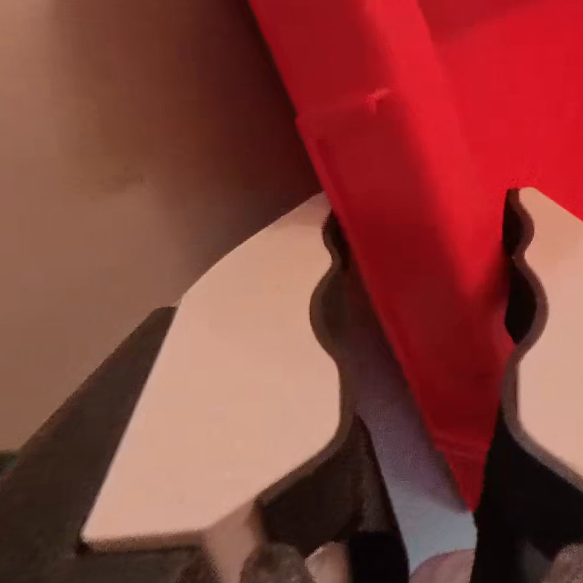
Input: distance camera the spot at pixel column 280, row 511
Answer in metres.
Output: 0.07 metres
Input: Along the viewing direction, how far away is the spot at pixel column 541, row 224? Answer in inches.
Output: 4 inches
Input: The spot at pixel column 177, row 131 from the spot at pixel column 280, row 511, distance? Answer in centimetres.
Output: 9 centimetres
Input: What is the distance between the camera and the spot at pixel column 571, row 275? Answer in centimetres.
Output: 9 centimetres
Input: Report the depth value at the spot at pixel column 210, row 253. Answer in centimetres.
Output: 13 centimetres
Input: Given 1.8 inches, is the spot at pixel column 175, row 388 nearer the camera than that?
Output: No
